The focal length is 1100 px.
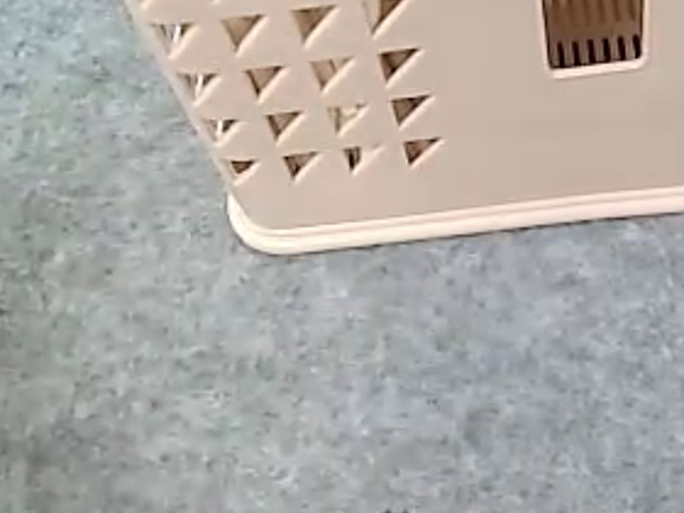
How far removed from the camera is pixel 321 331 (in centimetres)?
30.2

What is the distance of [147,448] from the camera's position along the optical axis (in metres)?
0.29

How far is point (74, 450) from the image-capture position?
0.30m

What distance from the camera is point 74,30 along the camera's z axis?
1.296 ft

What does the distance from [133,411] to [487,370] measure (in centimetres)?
9.5

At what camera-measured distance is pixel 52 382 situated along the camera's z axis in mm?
312

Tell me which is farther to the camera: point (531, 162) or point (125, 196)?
point (125, 196)

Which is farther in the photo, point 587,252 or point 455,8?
point 587,252

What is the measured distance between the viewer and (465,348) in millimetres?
288

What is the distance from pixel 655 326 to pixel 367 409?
0.08 metres

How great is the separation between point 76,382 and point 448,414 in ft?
0.34

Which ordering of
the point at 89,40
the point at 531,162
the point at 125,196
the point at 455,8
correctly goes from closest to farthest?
the point at 455,8 < the point at 531,162 < the point at 125,196 < the point at 89,40

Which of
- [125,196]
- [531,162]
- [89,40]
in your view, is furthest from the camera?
[89,40]

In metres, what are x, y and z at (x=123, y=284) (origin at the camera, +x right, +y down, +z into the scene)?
(-0.061, 0.009, 0.326)

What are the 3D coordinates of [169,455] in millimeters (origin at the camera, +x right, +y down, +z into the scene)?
(-44, 52, 290)

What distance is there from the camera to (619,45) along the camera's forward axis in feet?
0.85

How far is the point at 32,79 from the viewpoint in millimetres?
385

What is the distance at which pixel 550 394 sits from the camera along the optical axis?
27.4 centimetres

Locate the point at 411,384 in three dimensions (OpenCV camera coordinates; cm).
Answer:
(1.8, 3.3, 28.5)

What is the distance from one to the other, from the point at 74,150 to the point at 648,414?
19.7 centimetres

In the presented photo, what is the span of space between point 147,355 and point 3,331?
0.04m

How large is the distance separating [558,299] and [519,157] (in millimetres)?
39

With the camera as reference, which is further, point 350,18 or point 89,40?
point 89,40
